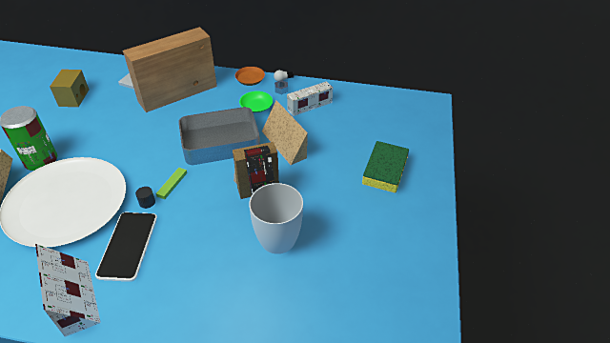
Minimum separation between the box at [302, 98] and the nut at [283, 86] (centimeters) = 5.9
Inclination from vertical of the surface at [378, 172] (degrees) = 89
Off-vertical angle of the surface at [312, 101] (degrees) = 0
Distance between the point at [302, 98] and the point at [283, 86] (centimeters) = 11.6
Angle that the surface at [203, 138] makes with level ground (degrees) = 0
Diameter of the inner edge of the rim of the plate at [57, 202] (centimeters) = 22.3
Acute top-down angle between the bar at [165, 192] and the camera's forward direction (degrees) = 22
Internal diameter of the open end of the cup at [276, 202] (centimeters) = 8.6
